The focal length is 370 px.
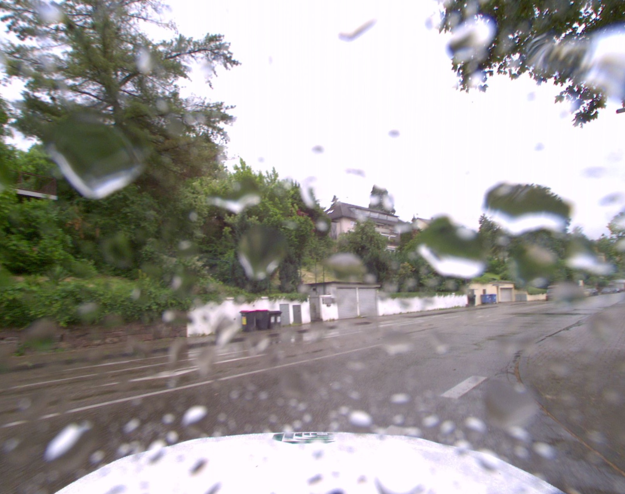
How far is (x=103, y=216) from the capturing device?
18793 mm

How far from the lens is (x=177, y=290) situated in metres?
16.3

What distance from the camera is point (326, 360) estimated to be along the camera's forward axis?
811 centimetres

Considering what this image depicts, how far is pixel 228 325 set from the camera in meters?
17.7

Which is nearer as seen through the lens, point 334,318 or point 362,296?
point 334,318

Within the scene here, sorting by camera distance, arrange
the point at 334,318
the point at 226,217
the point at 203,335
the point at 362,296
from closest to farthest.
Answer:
the point at 203,335 → the point at 334,318 → the point at 362,296 → the point at 226,217

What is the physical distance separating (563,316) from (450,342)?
1251 cm

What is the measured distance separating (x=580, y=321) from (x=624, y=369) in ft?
41.5

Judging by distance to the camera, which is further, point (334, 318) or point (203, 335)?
point (334, 318)

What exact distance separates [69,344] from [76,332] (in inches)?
17.3

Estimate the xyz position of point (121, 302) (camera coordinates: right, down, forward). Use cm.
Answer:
(-718, 206, 1359)

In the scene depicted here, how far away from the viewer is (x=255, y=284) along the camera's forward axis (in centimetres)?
1994

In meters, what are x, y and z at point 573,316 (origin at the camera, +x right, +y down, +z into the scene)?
(13.07, 3.54, 19.08)

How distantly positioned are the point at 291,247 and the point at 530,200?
67.9 m

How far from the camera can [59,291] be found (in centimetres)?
1218

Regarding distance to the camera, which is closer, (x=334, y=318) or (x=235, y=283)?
(x=235, y=283)

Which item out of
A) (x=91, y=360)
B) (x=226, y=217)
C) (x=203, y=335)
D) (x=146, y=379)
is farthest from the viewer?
(x=226, y=217)

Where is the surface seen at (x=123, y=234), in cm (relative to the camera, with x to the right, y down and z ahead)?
(-915, -55, 1786)

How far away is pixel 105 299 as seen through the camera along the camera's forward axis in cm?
1315

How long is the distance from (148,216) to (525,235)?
74.4 m

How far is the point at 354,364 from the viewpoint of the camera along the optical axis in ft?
25.0

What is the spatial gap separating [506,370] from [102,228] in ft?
58.3

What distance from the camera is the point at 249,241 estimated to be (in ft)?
64.9
